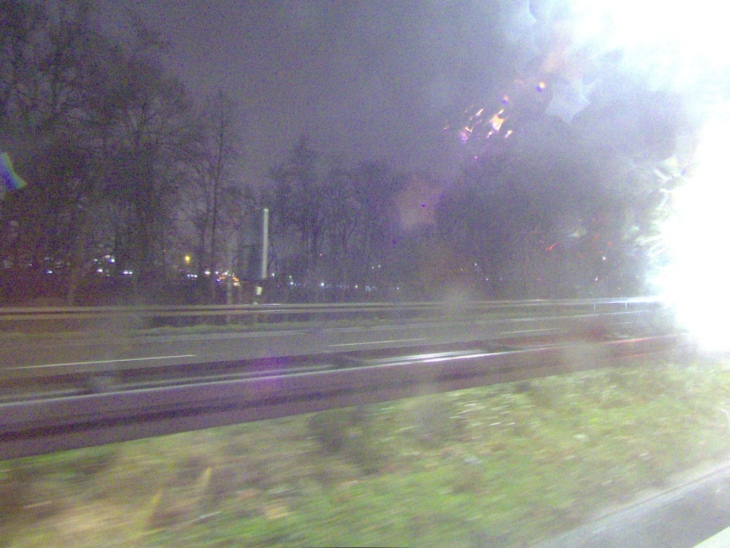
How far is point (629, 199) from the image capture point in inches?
1591

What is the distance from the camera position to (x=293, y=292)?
1838 cm

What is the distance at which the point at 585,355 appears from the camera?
514 centimetres

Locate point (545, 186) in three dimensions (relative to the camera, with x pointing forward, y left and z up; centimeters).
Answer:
(2741, -1096, 512)

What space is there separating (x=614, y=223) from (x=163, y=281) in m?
34.8

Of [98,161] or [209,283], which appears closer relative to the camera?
[209,283]

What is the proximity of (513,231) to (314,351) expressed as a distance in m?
21.8

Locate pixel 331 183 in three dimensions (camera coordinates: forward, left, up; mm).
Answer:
(45768, 3521, 8856)

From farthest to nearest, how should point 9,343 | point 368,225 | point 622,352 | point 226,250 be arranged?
point 368,225, point 226,250, point 9,343, point 622,352

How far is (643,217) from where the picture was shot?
3839 cm

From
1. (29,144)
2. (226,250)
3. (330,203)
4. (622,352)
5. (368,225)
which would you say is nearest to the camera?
(622,352)

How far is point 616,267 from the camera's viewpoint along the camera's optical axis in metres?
40.5

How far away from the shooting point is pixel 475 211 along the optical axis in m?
53.1

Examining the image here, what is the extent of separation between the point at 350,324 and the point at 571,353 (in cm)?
1051

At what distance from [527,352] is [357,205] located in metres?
36.5

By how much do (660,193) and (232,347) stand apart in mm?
43042

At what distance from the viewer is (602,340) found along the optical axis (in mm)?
5254

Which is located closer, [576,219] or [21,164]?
[21,164]

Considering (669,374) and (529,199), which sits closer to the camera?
(669,374)

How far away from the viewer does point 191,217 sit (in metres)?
16.5

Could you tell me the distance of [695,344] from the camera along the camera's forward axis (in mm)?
6669

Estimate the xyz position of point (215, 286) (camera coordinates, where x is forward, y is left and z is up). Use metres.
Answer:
(16.32, 5.48, -0.42)

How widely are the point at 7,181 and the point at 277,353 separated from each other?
79.0ft
